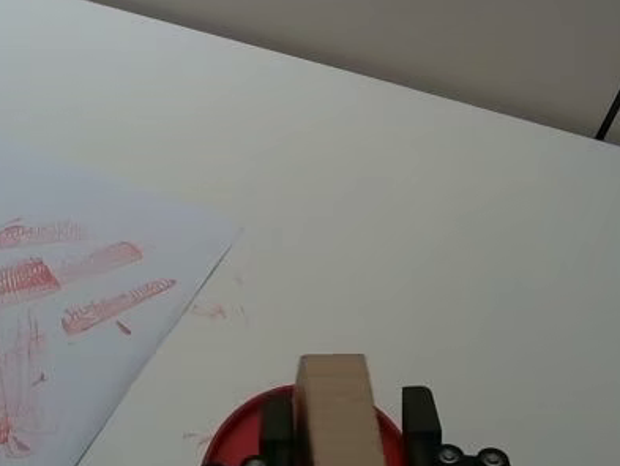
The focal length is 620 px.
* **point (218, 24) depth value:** 37.6 centimeters
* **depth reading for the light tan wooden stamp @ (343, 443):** 14.6 centimeters
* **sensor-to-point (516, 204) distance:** 29.9 centimeters
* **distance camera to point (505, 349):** 24.1 centimeters
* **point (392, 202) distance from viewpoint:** 29.2 centimeters
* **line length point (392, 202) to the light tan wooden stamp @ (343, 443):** 16.3 centimeters
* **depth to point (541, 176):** 31.4 centimeters
